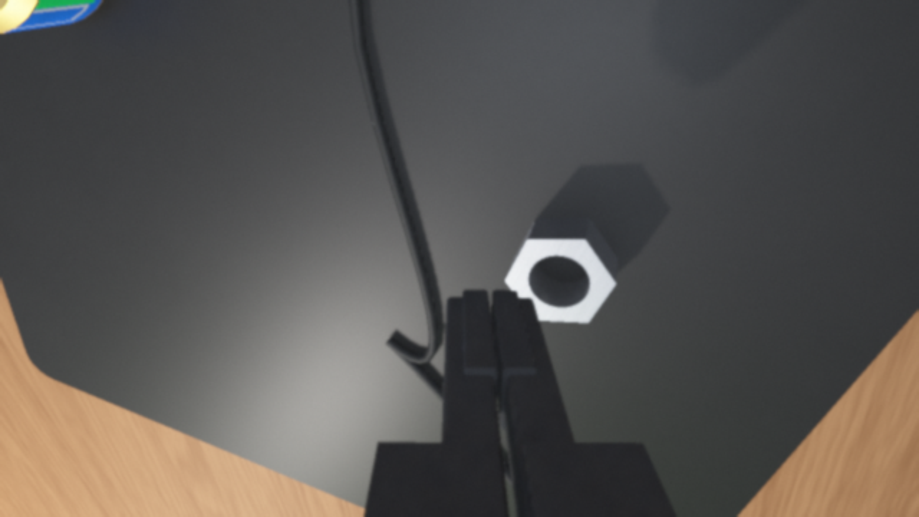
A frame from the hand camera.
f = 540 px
Before approaching point x=800, y=231, the arm must first move 9.8 centimetres right and 1.7 centimetres up.
Before approaching point x=728, y=448, the arm must first move 10.0 centimetres right and 8.0 centimetres down.
The image puts the nut at a depth of 19.4 centimetres.
With the gripper as reference, the nut sits to the right.
With respect to the gripper tips, the lateral displacement of point x=639, y=277 is 5.6 centimetres right.
Measured along the approach axis, the fingertips are short of point x=639, y=277 by 3.8 centimetres.
